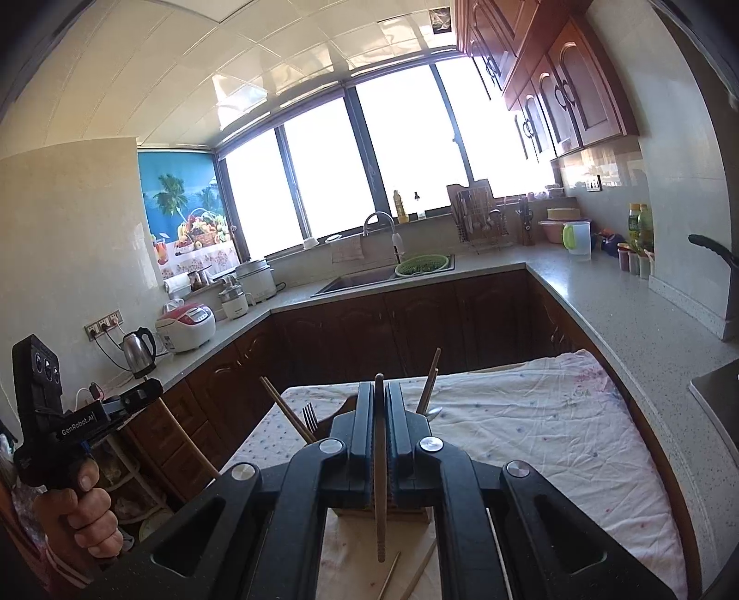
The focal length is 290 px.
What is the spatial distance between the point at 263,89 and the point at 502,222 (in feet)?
6.143

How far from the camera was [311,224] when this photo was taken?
85.20 inches

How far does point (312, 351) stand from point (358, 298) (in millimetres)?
459

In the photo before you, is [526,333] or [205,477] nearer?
[205,477]

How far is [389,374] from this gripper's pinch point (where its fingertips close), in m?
1.478

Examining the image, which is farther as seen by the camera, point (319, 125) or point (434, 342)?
point (319, 125)

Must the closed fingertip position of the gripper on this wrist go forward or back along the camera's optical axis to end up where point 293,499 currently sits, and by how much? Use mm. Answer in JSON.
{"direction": "back", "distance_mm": 75}

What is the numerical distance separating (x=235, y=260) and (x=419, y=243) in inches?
62.93

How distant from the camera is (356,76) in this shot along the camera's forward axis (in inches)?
61.74

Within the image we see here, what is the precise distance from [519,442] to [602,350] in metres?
0.289

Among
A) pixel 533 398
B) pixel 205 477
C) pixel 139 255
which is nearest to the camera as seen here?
pixel 533 398

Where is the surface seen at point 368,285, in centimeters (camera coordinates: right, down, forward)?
(-3.6, -16.3, 147.7)

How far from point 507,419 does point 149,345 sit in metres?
1.578

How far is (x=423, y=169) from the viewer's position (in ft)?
5.849

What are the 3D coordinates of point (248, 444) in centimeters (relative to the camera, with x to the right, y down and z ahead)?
(-28.6, 28.8, 55.0)

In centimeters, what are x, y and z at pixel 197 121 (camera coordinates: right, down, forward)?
(-132.3, -145.0, 141.9)

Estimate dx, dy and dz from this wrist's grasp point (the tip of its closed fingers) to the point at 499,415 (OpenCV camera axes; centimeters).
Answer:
(22.2, 14.0, 32.7)

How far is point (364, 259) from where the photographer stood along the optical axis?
1920mm

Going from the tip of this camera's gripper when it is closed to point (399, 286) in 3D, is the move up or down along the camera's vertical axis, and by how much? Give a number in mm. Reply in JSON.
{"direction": "up", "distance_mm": 182}

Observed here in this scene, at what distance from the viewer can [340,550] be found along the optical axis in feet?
0.935

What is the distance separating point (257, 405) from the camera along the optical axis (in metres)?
1.397

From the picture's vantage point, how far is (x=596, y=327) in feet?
1.661

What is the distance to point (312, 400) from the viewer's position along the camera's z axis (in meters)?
0.673

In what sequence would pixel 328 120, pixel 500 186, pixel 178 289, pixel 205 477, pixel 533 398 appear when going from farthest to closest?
pixel 328 120, pixel 500 186, pixel 178 289, pixel 205 477, pixel 533 398

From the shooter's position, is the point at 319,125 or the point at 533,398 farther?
the point at 319,125

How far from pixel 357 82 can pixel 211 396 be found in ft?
7.430

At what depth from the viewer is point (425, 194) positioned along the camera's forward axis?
183.7 centimetres
